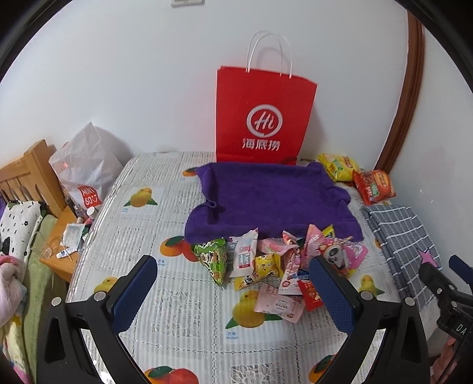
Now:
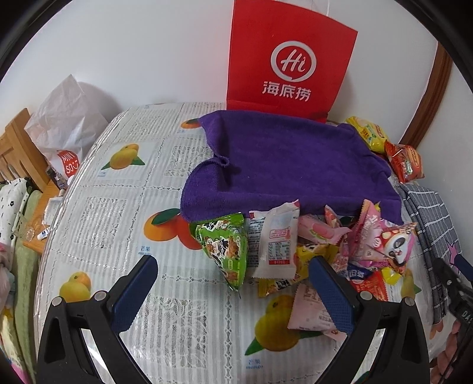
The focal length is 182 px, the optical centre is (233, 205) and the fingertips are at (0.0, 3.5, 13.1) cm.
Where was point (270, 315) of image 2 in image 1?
[242, 302]
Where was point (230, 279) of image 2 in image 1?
[215, 277]
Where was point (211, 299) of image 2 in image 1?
[204, 292]
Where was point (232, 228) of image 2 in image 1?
[215, 245]
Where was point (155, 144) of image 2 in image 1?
[164, 189]
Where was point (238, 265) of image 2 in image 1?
[219, 267]
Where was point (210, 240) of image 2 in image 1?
[203, 253]
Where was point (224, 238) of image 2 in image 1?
[211, 251]
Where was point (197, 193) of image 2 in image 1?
[195, 225]
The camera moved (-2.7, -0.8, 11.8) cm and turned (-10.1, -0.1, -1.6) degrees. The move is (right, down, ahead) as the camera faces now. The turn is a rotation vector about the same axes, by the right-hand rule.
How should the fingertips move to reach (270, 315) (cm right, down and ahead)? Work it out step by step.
In image 1: (242, 302)
Lens distortion: noticeable, but triangulation still works here
With the camera's turn undone = (242, 302) rotated by (10.1, 0.1, 1.6) degrees = (240, 264)
Parallax in y = 264 - 315 = -51 px
Pixels from centre = 264 - 205 = 59 px
Depth = (focal length · move down - pixels from centre · move ahead) / parallax = (182 · (-0.8) - 59 · 11.8) / (-51) = (-145.6 - 696.2) / (-51) = -841.8 / (-51) = 16.5 cm
Right of the camera ≈ 3.9 cm
Down from the camera ≈ 11.6 cm
Offset = (right, down, depth) - fingertips = (3.9, 11.6, 16.5) - (0.0, 3.5, 13.1) = (3.9, 8.1, 3.4) cm
Between the fingers? no
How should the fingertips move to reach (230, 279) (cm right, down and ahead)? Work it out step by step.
In image 1: (215, 277)
Lens distortion: too large to triangulate
Estimated depth ≈ 16.4 cm
Right of the camera ≈ -0.3 cm
Down from the camera ≈ 7.1 cm
Offset = (right, down, depth) - fingertips = (-0.3, 7.1, 16.4) - (0.0, 3.5, 13.1) = (-0.3, 3.6, 3.3) cm
Between the fingers? no
